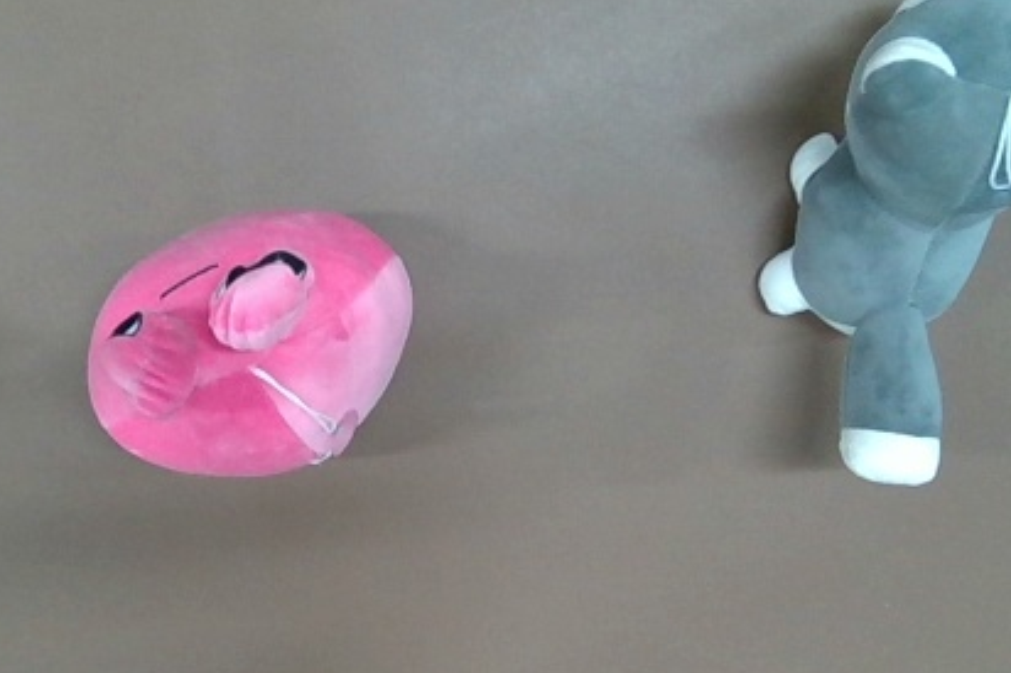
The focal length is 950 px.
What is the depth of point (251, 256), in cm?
47.5
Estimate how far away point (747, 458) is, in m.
0.638
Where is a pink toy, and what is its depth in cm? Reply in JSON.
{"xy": [244, 347], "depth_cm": 43.8}
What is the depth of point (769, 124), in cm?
58.8
